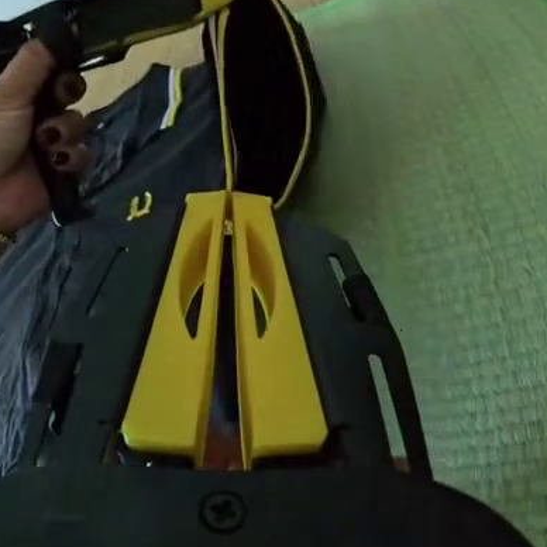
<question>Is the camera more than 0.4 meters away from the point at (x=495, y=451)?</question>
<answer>No</answer>
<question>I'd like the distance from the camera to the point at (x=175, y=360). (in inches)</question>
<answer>Approximately 2.9 inches.</answer>
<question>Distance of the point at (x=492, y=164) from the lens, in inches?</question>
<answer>I'd estimate 8.8 inches.</answer>
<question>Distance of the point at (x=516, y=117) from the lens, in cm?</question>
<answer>The camera is 22.6 centimeters from the point at (x=516, y=117).</answer>
